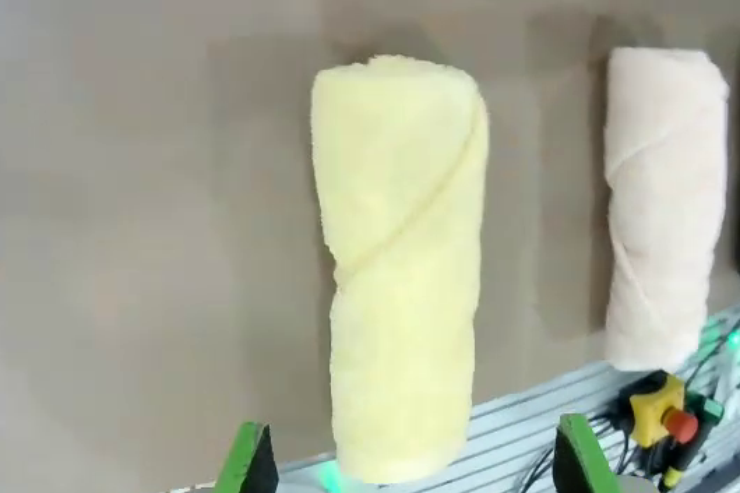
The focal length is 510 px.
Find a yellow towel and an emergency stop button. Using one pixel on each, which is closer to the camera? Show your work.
Yellow towel: at (401, 261), depth ≈ 21.7 cm
Emergency stop button: at (666, 416), depth ≈ 60.1 cm
Comparison: 21.7 < 60.1
Answer: yellow towel
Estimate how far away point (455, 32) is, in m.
0.25
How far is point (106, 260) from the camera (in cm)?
23.3
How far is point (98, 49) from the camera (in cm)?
19.4
